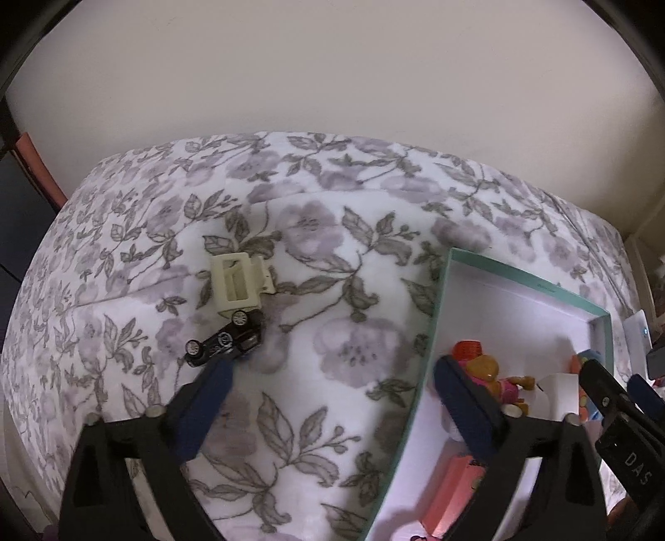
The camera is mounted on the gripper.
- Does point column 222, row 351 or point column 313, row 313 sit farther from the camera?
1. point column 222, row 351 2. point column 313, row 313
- 2
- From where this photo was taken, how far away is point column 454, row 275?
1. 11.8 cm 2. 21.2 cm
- 2
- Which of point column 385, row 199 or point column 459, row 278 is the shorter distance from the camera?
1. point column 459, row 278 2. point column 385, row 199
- 1
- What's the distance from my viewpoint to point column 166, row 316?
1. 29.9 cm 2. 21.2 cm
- 2
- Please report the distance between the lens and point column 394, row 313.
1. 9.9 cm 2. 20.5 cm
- 2
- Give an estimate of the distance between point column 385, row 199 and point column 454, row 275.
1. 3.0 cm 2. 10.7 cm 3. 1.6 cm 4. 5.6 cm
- 2
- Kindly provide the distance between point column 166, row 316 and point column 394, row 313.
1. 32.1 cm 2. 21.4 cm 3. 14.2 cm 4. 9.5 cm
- 2
